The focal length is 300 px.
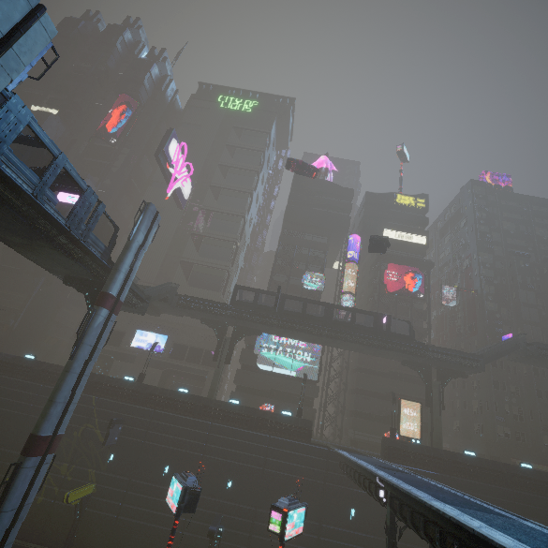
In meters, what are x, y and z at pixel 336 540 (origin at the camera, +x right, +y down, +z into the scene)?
(5.65, 23.82, 26.76)

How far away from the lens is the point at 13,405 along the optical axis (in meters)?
31.1

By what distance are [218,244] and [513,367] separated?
52.4 metres

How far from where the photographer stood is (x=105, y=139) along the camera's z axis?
222 ft

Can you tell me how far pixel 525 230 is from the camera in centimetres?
5426

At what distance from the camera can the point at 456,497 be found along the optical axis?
1388 cm

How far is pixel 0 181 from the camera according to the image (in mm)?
14066

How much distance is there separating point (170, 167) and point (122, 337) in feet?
96.2

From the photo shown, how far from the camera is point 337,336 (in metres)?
35.2

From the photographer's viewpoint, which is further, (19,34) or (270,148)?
(270,148)

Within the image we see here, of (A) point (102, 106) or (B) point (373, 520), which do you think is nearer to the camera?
(B) point (373, 520)

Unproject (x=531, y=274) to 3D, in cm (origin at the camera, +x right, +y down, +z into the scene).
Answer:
(4319, -6, 4878)

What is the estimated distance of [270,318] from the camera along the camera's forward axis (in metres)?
35.9

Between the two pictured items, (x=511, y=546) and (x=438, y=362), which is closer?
(x=511, y=546)

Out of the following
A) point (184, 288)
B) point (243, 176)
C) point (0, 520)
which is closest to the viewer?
point (0, 520)

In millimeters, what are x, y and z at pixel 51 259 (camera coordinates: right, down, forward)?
(-14852, -966, 20606)

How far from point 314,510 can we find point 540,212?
65011 mm

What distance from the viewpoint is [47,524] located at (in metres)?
27.3

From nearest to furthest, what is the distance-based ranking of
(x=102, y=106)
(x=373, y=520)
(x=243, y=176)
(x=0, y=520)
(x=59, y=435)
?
(x=0, y=520) < (x=59, y=435) < (x=373, y=520) < (x=243, y=176) < (x=102, y=106)

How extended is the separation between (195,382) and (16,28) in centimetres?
4322

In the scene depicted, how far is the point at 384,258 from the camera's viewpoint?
1985 inches

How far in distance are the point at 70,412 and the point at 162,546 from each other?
16674 mm

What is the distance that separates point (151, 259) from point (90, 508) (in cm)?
3680
